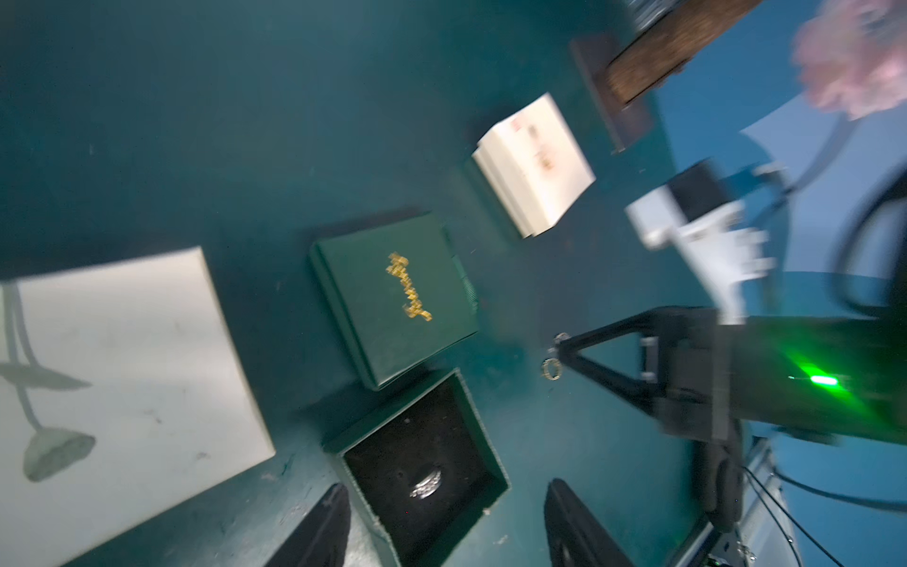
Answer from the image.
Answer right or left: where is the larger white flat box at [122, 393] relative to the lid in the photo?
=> Left.
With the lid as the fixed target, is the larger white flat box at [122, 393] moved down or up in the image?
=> Up.
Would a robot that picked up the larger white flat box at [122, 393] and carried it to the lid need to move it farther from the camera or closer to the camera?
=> Farther.
